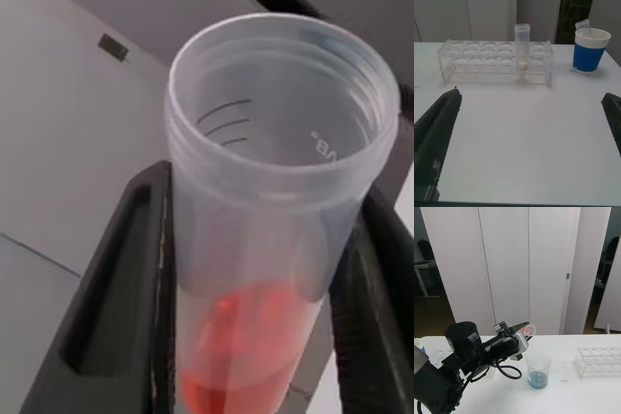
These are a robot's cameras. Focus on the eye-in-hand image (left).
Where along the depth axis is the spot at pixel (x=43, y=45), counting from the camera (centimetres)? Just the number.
85.2

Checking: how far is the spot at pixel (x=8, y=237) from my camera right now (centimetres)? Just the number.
105.5

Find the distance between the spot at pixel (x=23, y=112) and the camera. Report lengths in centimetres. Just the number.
91.2

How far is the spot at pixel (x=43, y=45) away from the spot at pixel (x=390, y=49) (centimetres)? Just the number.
109.8

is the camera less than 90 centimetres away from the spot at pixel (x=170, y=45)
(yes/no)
no

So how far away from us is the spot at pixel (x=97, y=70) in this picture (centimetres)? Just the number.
87.2

